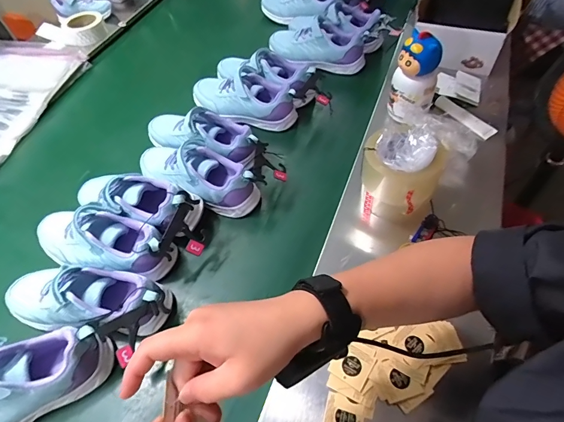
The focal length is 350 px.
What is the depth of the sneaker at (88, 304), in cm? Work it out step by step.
Opposite edges: (4, 296), (173, 306)
True size across the line of sight ≈ 23.8 cm
Size in pixels = √((173 - 4)² + (306 - 296)²) = 169 px
Depth = focal length · true size / size in pixels = 350 · 23.8 / 169 = 49.3 cm
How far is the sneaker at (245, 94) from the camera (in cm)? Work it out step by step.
Opposite edges: (200, 79), (296, 121)
True size across the line of sight ≈ 21.9 cm
Size in pixels = √((296 - 200)² + (121 - 79)²) = 105 px
Depth = focal length · true size / size in pixels = 350 · 21.9 / 105 = 73.0 cm
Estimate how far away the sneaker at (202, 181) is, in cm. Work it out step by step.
Opposite edges: (149, 148), (257, 205)
True size across the line of sight ≈ 21.7 cm
Size in pixels = √((257 - 149)² + (205 - 148)²) = 122 px
Depth = focal length · true size / size in pixels = 350 · 21.7 / 122 = 62.3 cm
